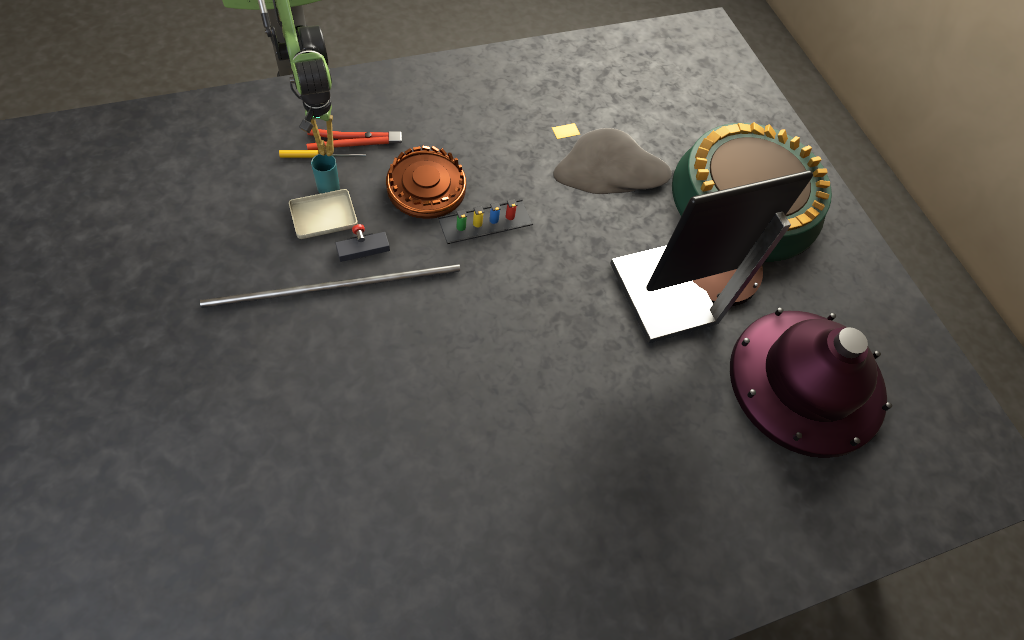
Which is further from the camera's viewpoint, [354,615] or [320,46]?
[320,46]

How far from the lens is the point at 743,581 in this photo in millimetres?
1639

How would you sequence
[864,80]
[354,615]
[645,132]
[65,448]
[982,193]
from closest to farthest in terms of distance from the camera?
[354,615] < [65,448] < [645,132] < [982,193] < [864,80]

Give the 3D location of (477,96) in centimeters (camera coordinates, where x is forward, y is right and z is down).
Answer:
(230.6, -11.2, -72.7)

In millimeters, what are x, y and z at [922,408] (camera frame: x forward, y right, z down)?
(1907, 1105, 238)

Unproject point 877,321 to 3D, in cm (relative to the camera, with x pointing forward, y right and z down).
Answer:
(203.1, 104.7, 0.4)

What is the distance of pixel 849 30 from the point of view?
3.511 metres

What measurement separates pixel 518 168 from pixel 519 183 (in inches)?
2.31

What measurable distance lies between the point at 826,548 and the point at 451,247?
4.042 feet

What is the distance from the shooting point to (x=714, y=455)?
5.850 feet

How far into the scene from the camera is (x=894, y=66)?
3.312 metres

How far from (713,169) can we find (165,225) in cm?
157.3

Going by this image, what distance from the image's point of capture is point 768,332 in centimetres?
192.3

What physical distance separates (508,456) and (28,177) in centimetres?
155.2

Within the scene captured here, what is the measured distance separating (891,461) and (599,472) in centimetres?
76.8

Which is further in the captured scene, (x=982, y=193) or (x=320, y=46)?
(x=982, y=193)

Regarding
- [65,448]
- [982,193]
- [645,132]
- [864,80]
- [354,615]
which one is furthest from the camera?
[864,80]

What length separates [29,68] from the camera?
324.7cm

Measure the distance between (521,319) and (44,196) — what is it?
1361mm

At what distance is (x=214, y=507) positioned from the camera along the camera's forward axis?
1.603 meters

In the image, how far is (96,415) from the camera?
167.8 centimetres

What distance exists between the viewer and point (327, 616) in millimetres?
1518

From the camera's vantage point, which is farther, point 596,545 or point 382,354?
point 382,354
